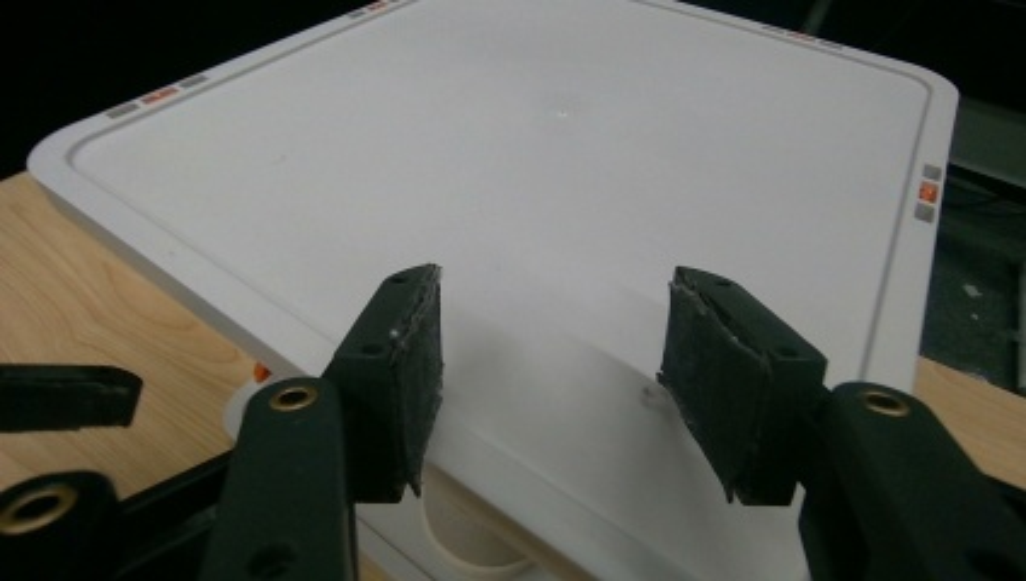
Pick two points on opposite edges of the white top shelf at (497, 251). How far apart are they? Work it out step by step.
Physical size ≈ 25.1 cm
Edges: (53, 134), (916, 363)
Size in pixels = √((916 − 53)² + (363 − 134)²) = 893 px
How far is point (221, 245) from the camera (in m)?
0.139
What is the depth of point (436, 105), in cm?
19.7
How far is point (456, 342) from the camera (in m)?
0.125
